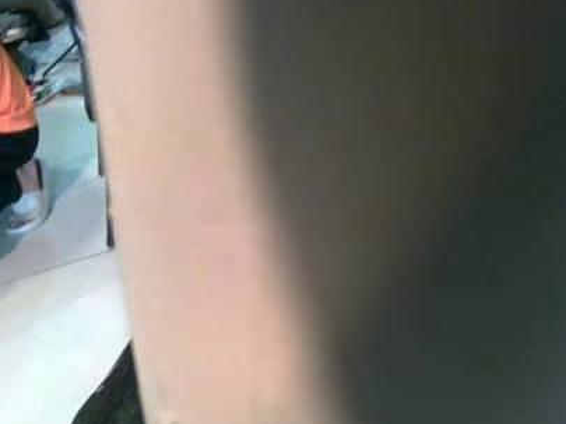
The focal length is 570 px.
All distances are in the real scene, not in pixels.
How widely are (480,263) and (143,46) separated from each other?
31mm

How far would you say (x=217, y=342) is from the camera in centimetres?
4.9

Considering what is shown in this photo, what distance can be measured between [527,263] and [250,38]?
28 millimetres

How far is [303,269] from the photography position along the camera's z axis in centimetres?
4.3

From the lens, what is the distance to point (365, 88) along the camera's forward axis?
0.130ft

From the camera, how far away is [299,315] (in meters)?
0.044

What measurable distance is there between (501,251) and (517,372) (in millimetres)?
14

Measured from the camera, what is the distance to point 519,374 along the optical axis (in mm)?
52

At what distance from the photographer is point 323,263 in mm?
42

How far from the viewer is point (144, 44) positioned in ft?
0.137

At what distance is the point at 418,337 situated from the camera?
4.6 centimetres

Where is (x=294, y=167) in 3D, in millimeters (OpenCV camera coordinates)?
(1, -3, 41)

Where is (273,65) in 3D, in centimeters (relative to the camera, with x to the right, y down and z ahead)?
(-0.1, -1.0, 4.0)

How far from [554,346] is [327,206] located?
0.026 metres

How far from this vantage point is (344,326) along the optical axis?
0.144ft

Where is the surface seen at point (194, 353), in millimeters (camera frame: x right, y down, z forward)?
(-8, 13, 50)
